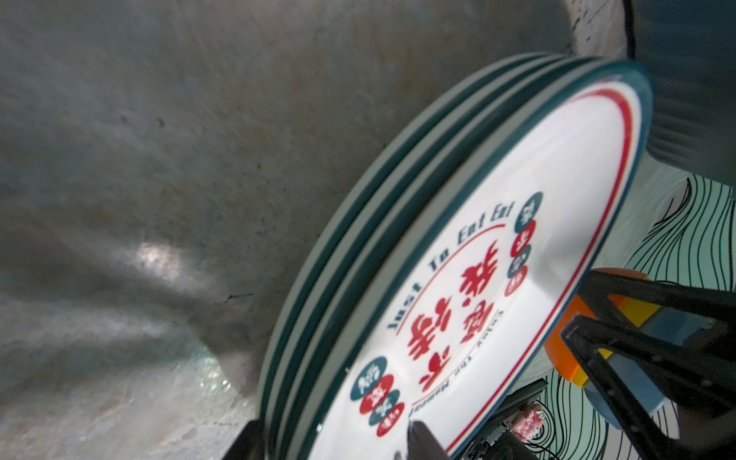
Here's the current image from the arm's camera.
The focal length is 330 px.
Prompt: For the point at <724, 330> and the point at <243, 18>, how much farther from the camera is the first?
Response: 11.7 cm.

Prompt: Compute the depth of the point at <547, 433> in camera coordinates.
Response: 71.9 cm.

Prompt: is the point at <505, 450> behind the point at <209, 86> depth-wise
Answer yes or no.
Response: Yes.

